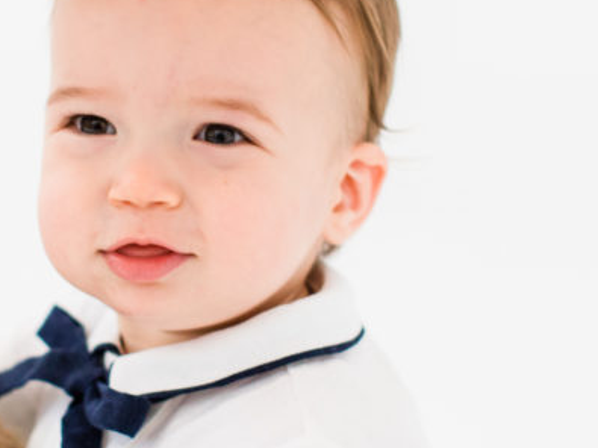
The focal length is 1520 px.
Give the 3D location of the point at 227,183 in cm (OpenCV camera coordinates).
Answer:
(-3, -2, 69)

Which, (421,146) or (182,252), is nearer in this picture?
(182,252)

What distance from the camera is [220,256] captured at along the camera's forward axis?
2.31ft

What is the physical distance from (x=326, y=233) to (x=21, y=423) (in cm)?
23

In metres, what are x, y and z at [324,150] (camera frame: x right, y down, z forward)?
(0.01, -0.04, 0.74)

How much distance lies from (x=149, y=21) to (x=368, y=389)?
0.21 meters

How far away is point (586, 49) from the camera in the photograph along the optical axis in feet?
7.16

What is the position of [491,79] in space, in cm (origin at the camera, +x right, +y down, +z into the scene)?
(26, -20, 213)

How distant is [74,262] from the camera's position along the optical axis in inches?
28.4

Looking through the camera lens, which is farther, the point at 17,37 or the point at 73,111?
the point at 17,37

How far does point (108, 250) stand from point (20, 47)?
1100mm

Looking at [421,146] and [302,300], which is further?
[421,146]

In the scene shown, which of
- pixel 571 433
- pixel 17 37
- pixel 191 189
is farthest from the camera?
pixel 17 37

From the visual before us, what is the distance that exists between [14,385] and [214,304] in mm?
167

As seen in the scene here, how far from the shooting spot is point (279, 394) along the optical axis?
72cm

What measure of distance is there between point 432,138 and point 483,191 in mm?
101

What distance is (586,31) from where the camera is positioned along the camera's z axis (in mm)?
2172

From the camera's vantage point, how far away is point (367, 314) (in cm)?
168

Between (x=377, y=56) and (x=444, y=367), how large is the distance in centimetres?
84

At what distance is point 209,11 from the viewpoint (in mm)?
696

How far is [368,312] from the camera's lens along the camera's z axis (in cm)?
167

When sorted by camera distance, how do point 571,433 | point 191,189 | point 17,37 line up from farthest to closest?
point 17,37
point 571,433
point 191,189

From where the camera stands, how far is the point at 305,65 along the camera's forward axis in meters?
0.72
